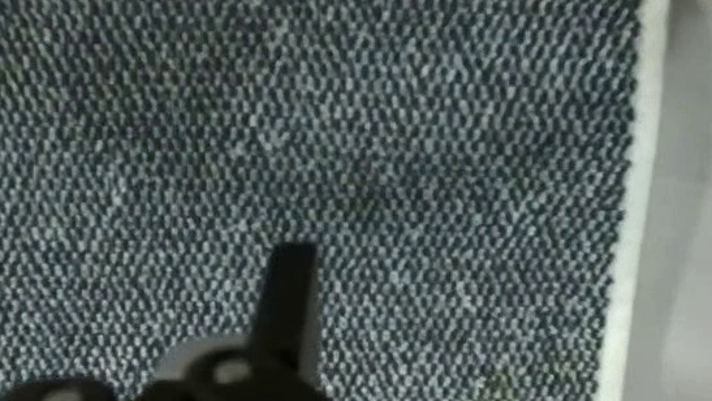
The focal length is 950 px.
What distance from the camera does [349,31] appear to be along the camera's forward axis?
22.3 cm

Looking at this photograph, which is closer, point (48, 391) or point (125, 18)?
point (48, 391)

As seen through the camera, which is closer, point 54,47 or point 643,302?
point 54,47

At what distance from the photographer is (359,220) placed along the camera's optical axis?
24.1 centimetres

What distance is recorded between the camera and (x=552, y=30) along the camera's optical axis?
0.719 ft

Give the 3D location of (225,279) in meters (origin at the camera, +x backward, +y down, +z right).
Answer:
(-0.248, 0.020, -0.033)

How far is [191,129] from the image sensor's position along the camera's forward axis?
0.234 metres

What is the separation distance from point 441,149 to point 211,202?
0.059m

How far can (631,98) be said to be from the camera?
0.733 ft

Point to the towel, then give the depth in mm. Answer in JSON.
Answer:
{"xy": [158, 138], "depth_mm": 235}

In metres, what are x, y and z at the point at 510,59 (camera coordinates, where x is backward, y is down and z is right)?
(-0.222, -0.033, 0.036)

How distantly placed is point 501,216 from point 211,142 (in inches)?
2.94

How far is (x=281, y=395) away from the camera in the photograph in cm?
11.1

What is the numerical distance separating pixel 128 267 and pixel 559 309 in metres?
0.113

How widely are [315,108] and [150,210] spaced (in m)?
0.050

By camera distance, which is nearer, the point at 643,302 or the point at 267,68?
the point at 267,68

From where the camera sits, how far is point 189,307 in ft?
0.823

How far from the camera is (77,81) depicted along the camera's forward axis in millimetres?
229
